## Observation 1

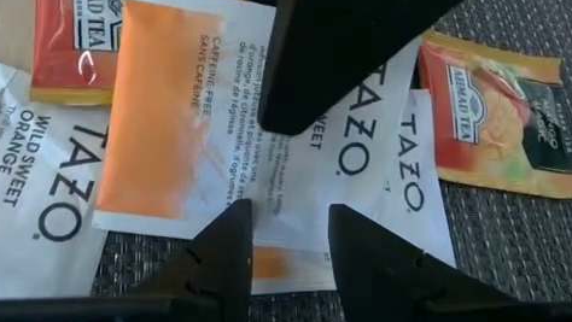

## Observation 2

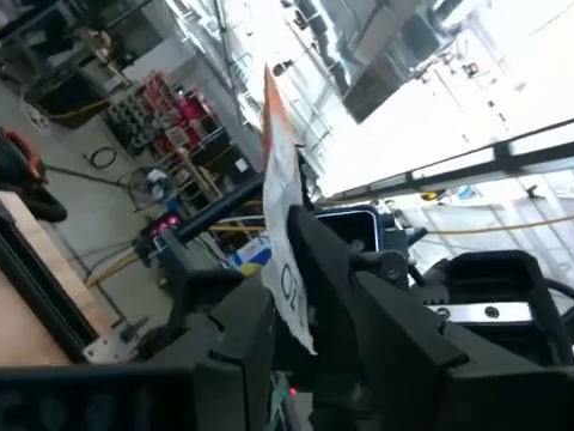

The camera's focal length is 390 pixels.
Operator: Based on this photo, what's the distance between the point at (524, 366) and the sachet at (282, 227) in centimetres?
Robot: 7.9
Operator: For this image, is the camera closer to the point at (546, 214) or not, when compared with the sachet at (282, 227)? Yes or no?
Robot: no
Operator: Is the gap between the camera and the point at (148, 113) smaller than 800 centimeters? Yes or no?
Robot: yes
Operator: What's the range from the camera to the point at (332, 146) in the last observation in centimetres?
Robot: 475.7
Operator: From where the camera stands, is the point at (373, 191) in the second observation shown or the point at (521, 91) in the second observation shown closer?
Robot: point at (521, 91) in the second observation shown
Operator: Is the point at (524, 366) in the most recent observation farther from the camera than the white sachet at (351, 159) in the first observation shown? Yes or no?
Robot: no
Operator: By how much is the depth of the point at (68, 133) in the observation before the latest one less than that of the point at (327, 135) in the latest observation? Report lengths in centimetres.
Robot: 467.8
